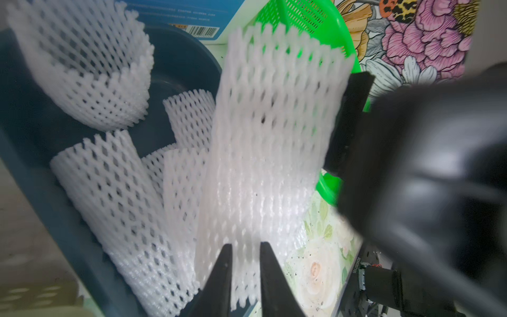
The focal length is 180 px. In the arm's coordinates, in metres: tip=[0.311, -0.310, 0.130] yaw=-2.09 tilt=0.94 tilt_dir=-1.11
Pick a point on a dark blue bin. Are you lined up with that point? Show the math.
Dark blue bin: at (39, 130)
Going straight down, the gripper lands at: (234, 249)
Error right in the image ~ -0.116 m
Error up in the image ~ 0.078 m
Image right, in the arm's axes = (cos(yaw), sin(yaw)) = (cos(-2.09), sin(-2.09)) = (-0.496, -0.868)
Image up, in the arm's axes = (-sin(yaw), cos(yaw)) = (0.868, -0.496)
Move = error right * image right + error up * image up = -0.116 * (-0.496, -0.868) + 0.078 * (0.868, -0.496) = (0.125, 0.062) m
Target = tip + move = (0.311, -0.310) + (0.125, 0.062) = (0.436, -0.248) m
Distance to move = sqrt(0.125**2 + 0.062**2) = 0.140 m
Lined up (within 0.02 m)? 0.140 >= 0.02, so no
